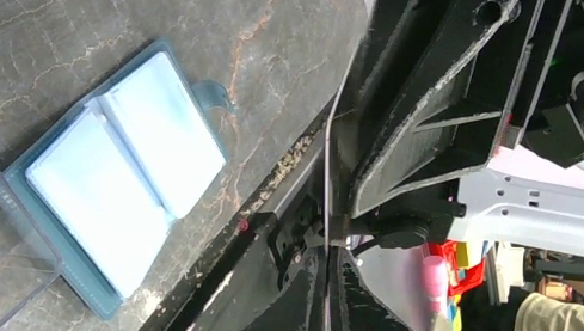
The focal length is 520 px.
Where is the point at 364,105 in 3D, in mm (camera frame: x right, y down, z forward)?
(25, -20, 174)

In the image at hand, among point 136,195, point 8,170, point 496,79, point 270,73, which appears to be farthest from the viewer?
point 270,73

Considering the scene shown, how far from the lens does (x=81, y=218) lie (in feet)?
0.92

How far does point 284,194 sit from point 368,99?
1.077 feet

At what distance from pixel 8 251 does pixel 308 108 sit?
331 millimetres

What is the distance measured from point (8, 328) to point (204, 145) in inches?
6.56

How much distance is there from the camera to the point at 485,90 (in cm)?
19.8

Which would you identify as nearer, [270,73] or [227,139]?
[227,139]

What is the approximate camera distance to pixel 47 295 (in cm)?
28.4

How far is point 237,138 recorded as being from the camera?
0.43 meters

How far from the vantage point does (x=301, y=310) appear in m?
0.09

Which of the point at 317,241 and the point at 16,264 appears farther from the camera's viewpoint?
the point at 317,241

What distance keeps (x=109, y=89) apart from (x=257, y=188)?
0.570 ft

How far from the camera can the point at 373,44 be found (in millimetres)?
183

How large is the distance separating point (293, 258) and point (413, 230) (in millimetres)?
114

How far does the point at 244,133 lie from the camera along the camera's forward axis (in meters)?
0.44

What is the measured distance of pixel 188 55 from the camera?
15.21 inches

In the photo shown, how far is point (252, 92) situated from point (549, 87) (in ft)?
0.82

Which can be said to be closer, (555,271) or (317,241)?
(317,241)

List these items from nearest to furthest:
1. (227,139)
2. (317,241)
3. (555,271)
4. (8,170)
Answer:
1. (8,170)
2. (227,139)
3. (317,241)
4. (555,271)

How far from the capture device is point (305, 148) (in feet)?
1.75

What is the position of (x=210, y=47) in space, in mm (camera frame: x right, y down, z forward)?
(-61, -90, 408)

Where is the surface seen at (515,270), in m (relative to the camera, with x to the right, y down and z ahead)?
(0.647, 0.304, 1.435)
